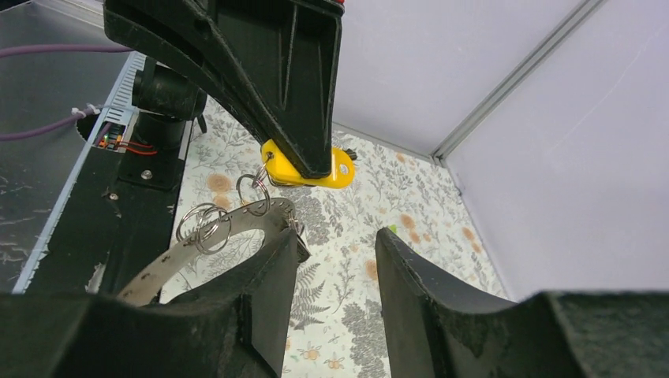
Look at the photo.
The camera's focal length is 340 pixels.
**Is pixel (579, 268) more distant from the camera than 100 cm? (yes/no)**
no

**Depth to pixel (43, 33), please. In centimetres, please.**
56 cm

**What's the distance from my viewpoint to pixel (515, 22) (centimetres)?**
79 cm

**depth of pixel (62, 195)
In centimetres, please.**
41 cm

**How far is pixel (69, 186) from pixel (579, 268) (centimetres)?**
88 cm

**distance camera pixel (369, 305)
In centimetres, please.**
55 cm

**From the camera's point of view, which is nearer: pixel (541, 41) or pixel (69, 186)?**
pixel (69, 186)

